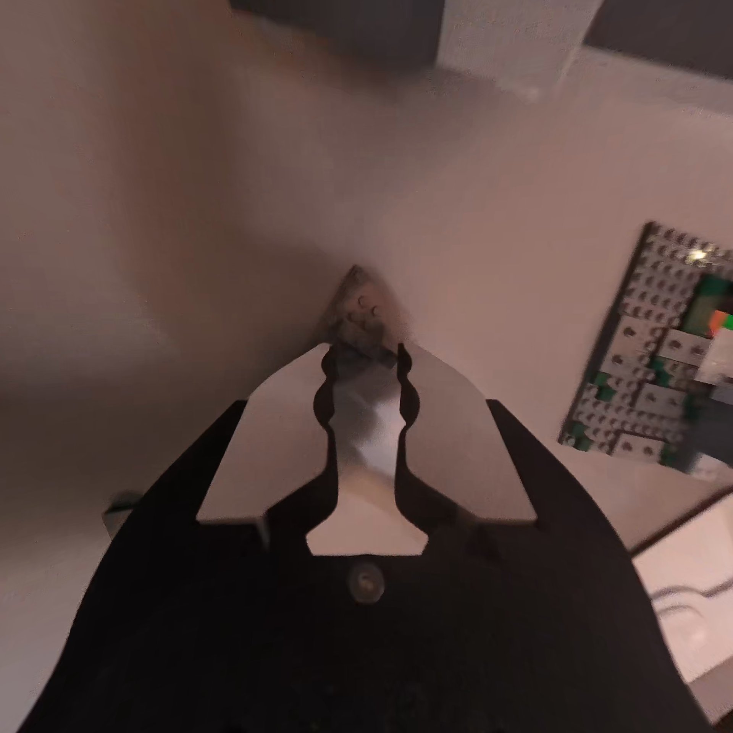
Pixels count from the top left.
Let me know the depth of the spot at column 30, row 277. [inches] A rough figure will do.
5 inches
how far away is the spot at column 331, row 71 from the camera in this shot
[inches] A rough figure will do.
5 inches
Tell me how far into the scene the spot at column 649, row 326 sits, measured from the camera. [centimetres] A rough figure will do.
17 centimetres
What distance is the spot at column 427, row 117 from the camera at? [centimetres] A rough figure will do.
14 centimetres
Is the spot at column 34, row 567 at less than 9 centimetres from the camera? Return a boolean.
false
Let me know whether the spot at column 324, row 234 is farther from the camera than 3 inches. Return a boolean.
true
